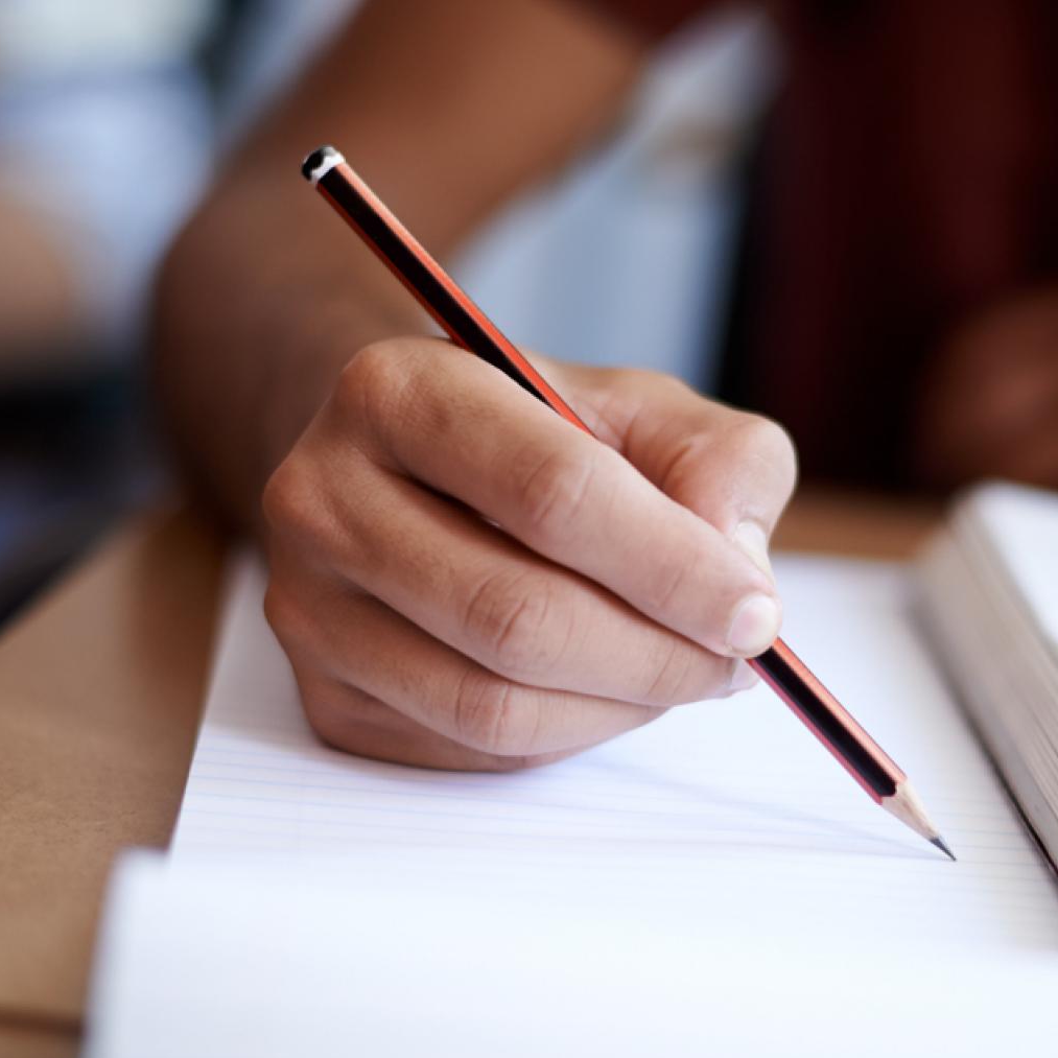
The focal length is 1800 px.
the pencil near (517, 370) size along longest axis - 0.163 m
